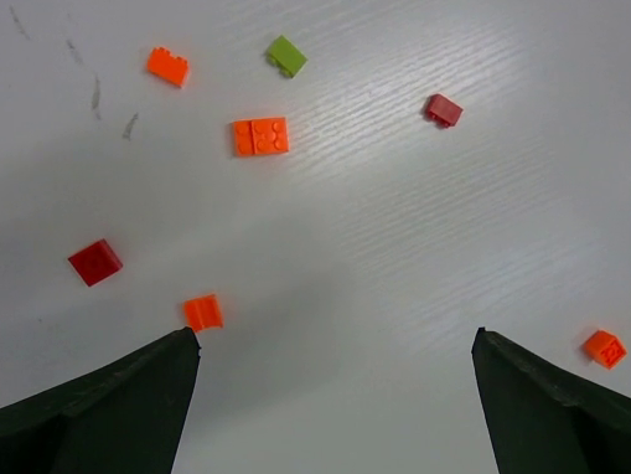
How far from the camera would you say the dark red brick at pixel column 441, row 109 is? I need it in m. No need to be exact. 0.24
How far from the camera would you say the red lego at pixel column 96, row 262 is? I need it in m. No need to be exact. 0.22
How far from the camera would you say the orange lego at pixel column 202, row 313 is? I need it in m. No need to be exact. 0.24
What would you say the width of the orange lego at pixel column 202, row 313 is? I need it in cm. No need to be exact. 2
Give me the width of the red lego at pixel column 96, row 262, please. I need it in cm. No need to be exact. 2
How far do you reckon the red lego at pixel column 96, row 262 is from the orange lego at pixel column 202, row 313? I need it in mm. 54
